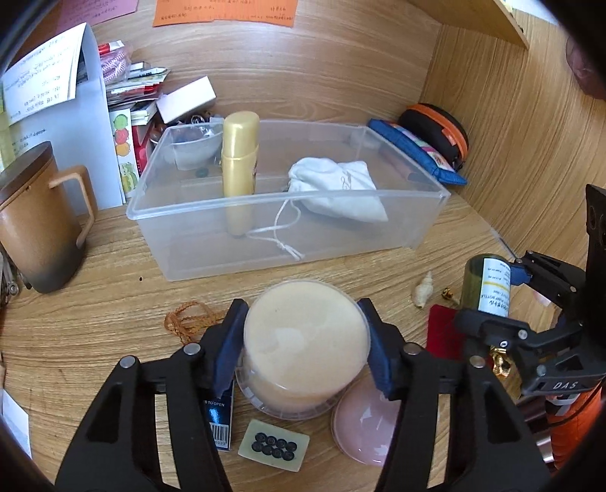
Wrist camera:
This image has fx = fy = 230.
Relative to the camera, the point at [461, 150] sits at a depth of 319 mm.
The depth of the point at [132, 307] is 138 mm.
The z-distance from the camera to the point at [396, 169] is 244 mm.
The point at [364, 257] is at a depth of 219 mm.
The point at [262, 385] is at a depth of 81 mm.
